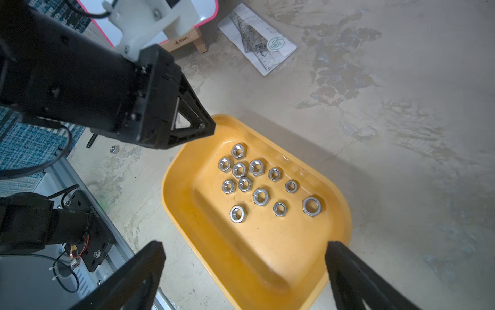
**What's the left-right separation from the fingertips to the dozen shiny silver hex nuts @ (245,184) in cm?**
Left by 0.1 cm

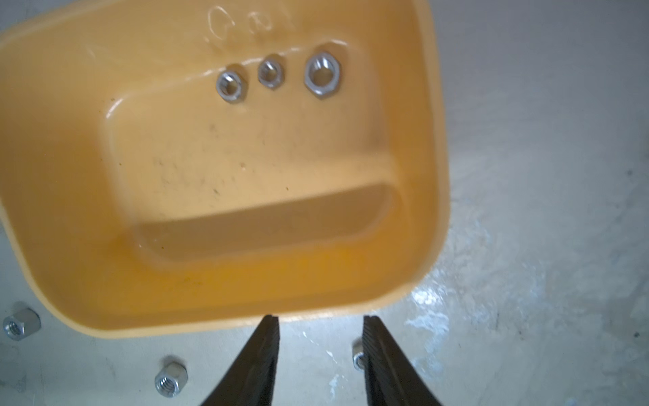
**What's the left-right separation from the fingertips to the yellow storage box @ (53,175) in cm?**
Left by 18.2 cm

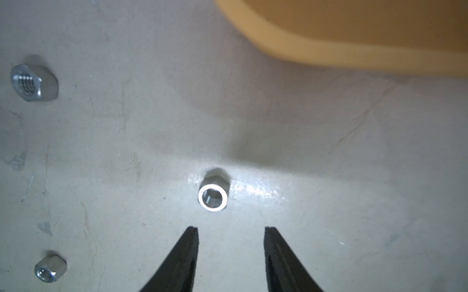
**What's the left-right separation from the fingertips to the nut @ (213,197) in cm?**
Left by 1.6 cm

